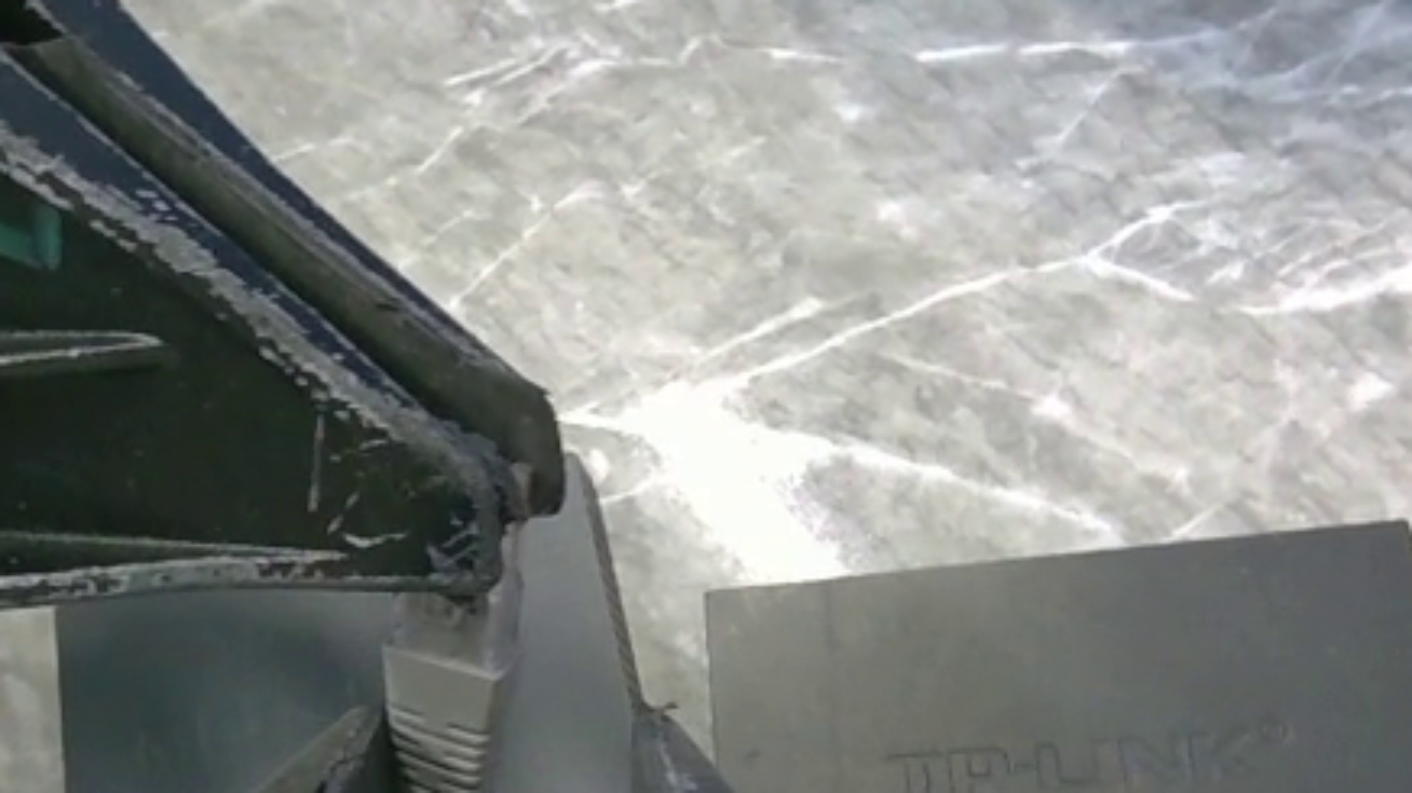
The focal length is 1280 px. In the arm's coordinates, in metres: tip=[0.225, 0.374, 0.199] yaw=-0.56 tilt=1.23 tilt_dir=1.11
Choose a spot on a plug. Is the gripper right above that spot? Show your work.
Plug: at (455, 684)
Spot straight below the gripper: (507, 743)
Offset right in the picture ≈ 0.000 m
Offset up in the picture ≈ 0.001 m
Picture right, in the arm's axes = (cos(yaw), sin(yaw)) = (cos(-0.56), sin(-0.56)) = (0.847, -0.531)
Picture up, in the arm's axes = (-sin(yaw), cos(yaw)) = (0.531, 0.847)
Move = offset right * picture right + offset up * picture up = 0.000 * (0.847, -0.531) + 0.001 * (0.531, 0.847) = (0.001, 0.001) m
New position = tip + move = (0.225, 0.374) + (0.001, 0.001) = (0.226, 0.375) m
Distance to move = sqrt(0.001^2 + 0.001^2) = 0.001 m
Lined up (within 0.02 m)? 0.001 < 0.02, so yes
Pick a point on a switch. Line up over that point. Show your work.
Switch: at (1080, 755)
Spot straight below the gripper: (507, 743)
Offset right in the picture ≈ 0.082 m
Offset up in the picture ≈ 0.027 m
Picture right, in the arm's axes = (cos(yaw), sin(yaw)) = (cos(-0.56), sin(-0.56)) = (0.847, -0.531)
Picture up, in the arm's axes = (-sin(yaw), cos(yaw)) = (0.531, 0.847)
Move = offset right * picture right + offset up * picture up = 0.082 * (0.847, -0.531) + 0.027 * (0.531, 0.847) = (0.084, -0.021) m
New position = tip + move = (0.225, 0.374) + (0.084, -0.021) = (0.309, 0.353) m
Distance to move = sqrt(0.084^2 + (-0.021)^2) = 0.087 m
Already lined up (within 0.02 m)? 0.087 >= 0.02, so no
